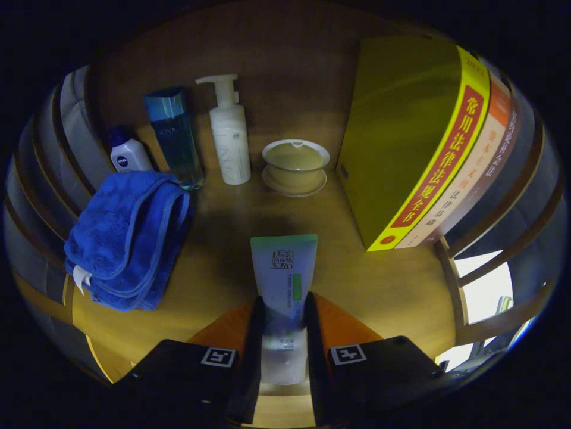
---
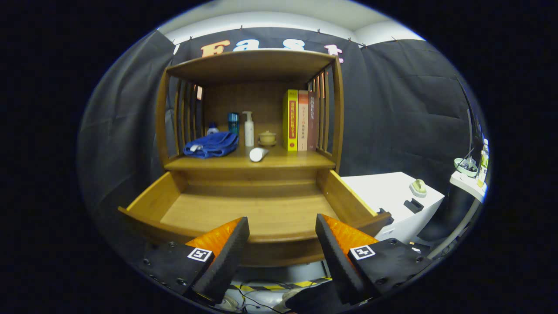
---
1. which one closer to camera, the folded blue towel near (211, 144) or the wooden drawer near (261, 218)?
Closer: the wooden drawer
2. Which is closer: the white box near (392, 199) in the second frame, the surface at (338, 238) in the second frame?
The surface at (338, 238) in the second frame, by the look of it.
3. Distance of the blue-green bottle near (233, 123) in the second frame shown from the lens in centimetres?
About 62 cm.
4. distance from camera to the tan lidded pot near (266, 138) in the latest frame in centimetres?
It's 64 cm away.
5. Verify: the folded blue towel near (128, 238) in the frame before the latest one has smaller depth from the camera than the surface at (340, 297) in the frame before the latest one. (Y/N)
Y.
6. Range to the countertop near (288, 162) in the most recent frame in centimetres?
About 42 cm from the camera.
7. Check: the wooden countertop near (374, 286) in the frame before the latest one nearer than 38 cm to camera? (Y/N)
Y.
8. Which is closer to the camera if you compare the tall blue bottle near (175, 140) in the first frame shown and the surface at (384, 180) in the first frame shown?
The surface at (384, 180) in the first frame shown.
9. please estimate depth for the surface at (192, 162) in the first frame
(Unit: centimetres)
Its depth is about 25 cm.
